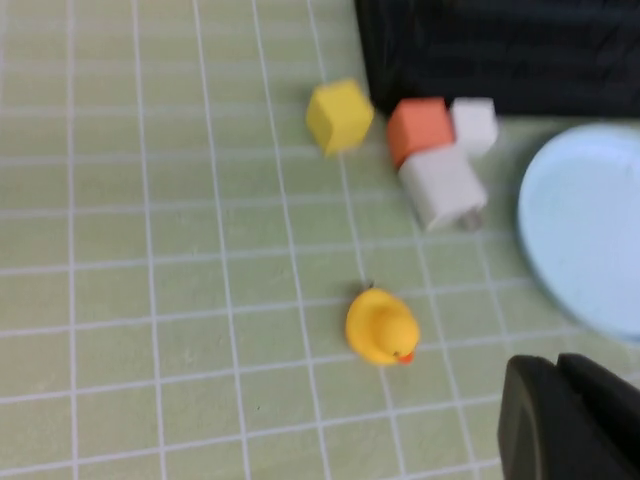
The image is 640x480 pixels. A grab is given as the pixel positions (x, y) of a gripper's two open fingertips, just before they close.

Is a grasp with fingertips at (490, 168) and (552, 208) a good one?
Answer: Yes

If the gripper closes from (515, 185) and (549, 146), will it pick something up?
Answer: No

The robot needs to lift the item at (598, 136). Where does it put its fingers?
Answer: [[518, 152], [549, 174]]

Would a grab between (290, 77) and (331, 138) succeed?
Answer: No

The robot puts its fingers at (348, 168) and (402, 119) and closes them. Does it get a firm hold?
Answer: No

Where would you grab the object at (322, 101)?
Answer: [[328, 170], [338, 82]]

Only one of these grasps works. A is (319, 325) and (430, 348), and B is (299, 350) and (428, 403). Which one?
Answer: A

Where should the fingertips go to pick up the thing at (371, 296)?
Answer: [[339, 292], [421, 372]]

